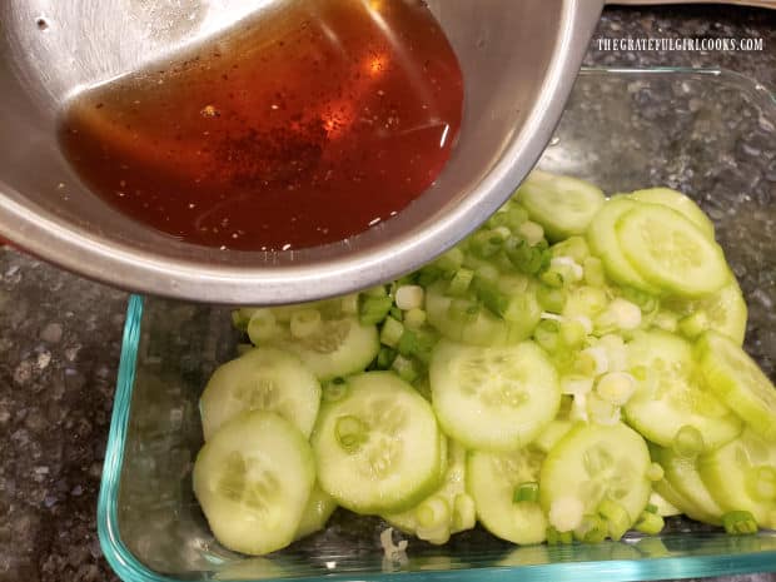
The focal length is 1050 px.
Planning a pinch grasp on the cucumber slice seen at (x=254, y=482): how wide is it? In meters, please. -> It measures about 0.039 meters.
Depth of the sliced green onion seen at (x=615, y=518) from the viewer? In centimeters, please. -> That's 35.6 centimeters.
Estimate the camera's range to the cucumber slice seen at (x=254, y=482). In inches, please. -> Somewhere near 13.5 inches.
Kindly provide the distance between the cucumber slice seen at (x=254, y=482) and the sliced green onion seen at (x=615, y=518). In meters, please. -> approx 0.122 meters
